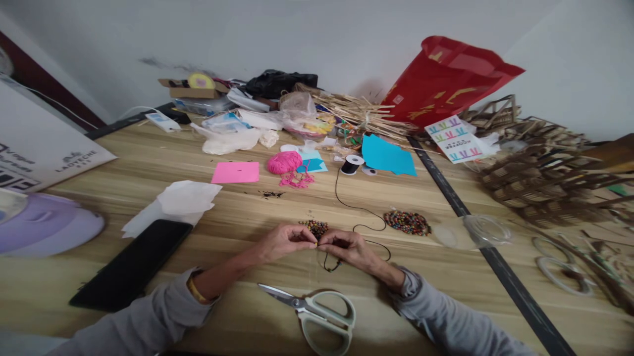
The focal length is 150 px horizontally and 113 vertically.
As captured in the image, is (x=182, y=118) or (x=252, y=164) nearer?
(x=252, y=164)

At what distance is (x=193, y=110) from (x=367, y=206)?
0.865m

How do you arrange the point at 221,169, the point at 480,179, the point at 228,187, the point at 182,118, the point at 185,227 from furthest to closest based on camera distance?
the point at 480,179
the point at 182,118
the point at 221,169
the point at 228,187
the point at 185,227

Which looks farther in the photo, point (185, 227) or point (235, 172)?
point (235, 172)

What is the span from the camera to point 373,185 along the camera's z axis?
1.633 feet

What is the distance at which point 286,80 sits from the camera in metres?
0.648

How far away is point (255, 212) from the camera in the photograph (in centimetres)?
36.8

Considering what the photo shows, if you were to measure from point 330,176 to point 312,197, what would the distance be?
0.123 metres

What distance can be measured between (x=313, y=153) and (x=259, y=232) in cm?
38.7

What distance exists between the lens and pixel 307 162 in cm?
53.7

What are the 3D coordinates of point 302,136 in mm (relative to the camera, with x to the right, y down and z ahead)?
(-34, -232, 596)

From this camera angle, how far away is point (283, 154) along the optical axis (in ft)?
1.493

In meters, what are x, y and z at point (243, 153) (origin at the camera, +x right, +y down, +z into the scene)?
(-0.229, -0.126, 0.526)

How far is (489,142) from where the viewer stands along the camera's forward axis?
73.5 cm

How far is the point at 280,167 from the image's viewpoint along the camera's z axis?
0.435m

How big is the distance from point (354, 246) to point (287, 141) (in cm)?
53.8

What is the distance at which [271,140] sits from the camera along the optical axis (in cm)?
57.1

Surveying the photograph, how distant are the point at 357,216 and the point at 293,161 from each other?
0.267m

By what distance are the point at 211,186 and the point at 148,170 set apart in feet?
0.625

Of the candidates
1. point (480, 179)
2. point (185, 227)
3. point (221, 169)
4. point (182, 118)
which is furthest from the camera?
point (480, 179)

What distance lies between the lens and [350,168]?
51.1 centimetres

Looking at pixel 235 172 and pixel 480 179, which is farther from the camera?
pixel 480 179

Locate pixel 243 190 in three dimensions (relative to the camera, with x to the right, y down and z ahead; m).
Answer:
(-0.182, 0.032, 0.412)
